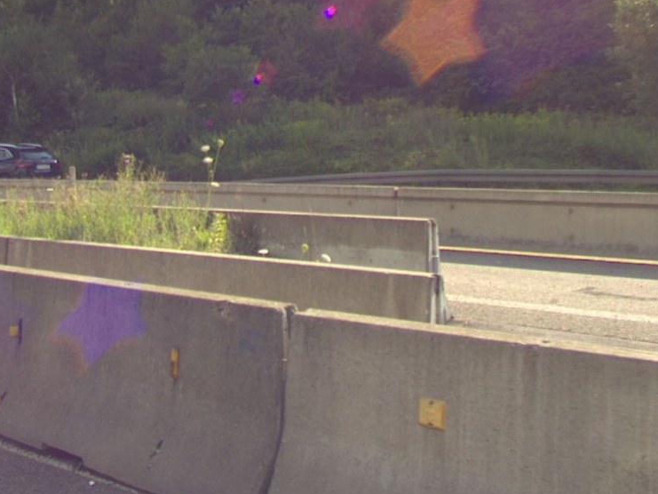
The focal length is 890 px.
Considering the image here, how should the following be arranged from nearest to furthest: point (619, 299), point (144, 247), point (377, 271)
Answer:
point (144, 247), point (377, 271), point (619, 299)

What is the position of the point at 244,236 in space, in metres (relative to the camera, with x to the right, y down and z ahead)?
(-0.71, -0.08, 7.44)

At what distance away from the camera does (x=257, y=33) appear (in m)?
43.9

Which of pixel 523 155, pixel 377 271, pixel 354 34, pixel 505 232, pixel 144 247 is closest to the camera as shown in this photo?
pixel 144 247

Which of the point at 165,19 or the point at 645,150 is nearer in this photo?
the point at 645,150

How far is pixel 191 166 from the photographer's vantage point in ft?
109

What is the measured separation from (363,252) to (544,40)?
33.3 meters

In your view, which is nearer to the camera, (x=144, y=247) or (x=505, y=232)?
(x=144, y=247)

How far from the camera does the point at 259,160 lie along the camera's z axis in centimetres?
3230

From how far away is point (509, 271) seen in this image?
391 inches

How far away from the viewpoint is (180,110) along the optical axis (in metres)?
40.1

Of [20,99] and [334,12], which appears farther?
[334,12]

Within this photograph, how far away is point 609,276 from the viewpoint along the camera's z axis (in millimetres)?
9879

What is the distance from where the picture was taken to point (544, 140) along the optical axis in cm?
3122

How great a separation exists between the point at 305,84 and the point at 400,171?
47.4ft

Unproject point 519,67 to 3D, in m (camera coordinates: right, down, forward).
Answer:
(7.67, -7.19, 37.79)

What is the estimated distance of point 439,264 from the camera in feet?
22.1

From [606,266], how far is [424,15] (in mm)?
42853

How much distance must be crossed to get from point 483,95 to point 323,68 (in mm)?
7963

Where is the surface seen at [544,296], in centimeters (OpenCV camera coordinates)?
(187, 40, 849)

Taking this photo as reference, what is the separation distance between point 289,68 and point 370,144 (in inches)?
447

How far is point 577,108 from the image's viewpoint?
36.9m

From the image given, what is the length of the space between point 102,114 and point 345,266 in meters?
37.7
